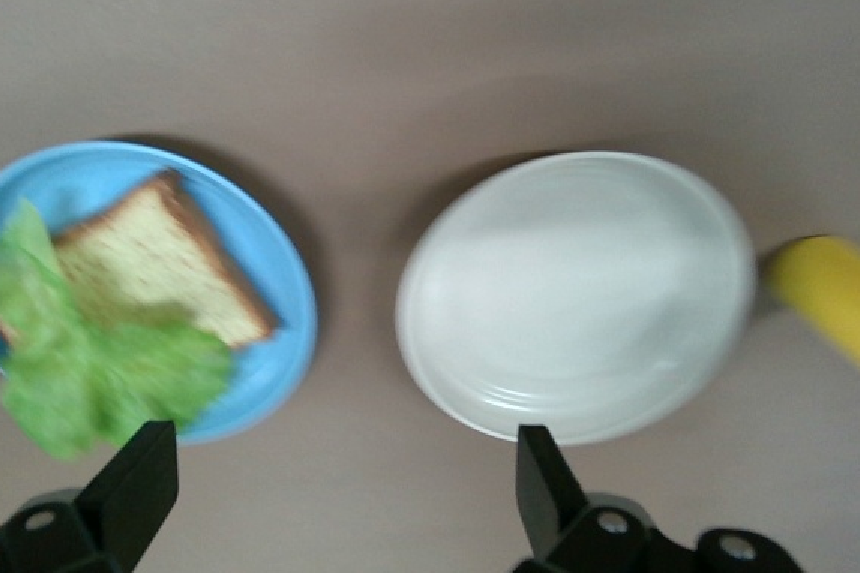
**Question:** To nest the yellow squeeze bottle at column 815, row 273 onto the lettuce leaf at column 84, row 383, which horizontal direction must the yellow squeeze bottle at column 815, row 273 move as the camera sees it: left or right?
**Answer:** Left

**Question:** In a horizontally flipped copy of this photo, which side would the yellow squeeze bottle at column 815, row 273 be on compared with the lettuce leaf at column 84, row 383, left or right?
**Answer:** Left

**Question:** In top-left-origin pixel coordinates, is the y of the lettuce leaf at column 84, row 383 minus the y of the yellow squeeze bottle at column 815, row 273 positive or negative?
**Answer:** Positive

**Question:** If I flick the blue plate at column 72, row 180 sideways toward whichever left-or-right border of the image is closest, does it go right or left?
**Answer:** Left

